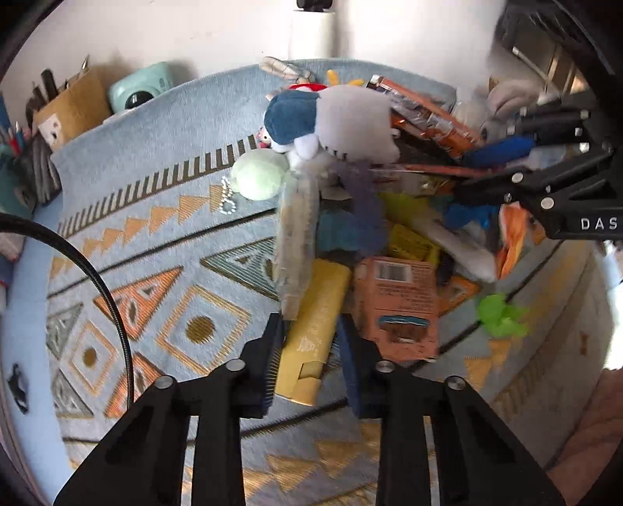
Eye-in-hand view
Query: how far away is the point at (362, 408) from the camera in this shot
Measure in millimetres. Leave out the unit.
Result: 66
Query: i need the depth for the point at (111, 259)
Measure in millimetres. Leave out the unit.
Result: 155
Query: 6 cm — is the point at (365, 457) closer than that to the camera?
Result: No.
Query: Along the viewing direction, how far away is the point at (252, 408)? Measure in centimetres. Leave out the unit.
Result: 6.6
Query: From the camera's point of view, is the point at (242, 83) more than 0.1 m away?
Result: Yes.
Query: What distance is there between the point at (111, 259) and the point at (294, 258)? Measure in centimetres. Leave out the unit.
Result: 17.2
